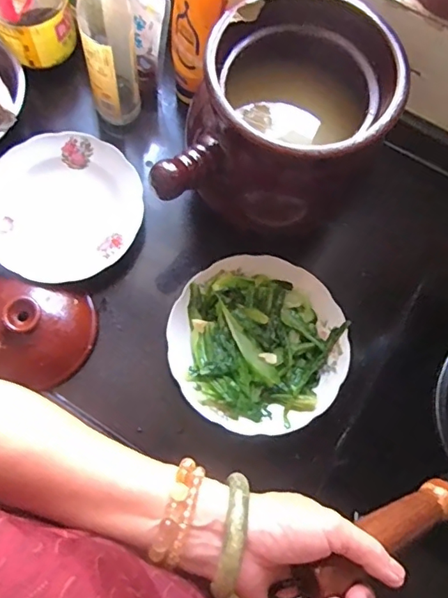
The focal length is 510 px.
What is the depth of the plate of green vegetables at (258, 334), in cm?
58.4
